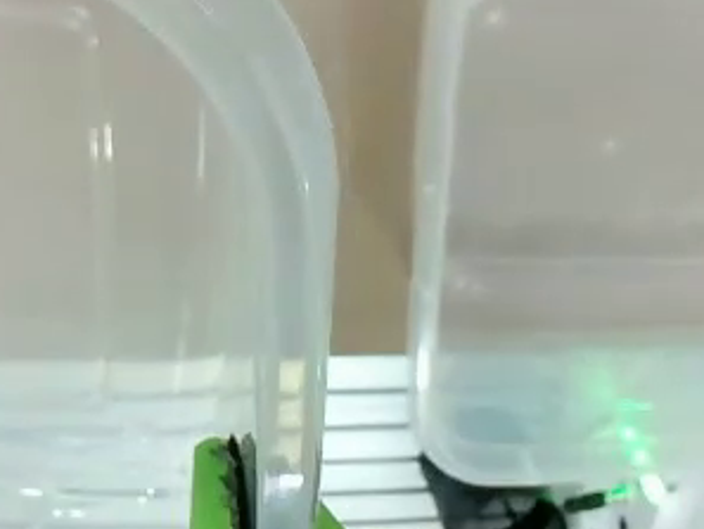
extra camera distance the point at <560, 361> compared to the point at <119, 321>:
9.2 cm.
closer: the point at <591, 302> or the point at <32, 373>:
The point at <32, 373>.
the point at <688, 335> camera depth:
43.1 cm.
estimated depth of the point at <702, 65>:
36.9 cm.
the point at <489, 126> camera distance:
36.7 cm.
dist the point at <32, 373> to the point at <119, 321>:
4.5 cm.
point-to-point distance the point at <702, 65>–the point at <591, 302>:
12.6 cm.
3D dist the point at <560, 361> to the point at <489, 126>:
12.9 cm.
